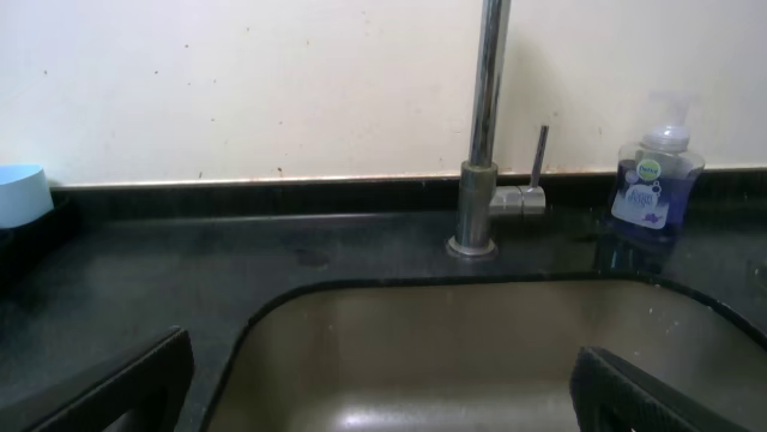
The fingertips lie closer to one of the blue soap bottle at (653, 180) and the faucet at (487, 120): the faucet.
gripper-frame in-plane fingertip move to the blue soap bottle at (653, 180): 27.8 cm to the right; 8.0 cm down.
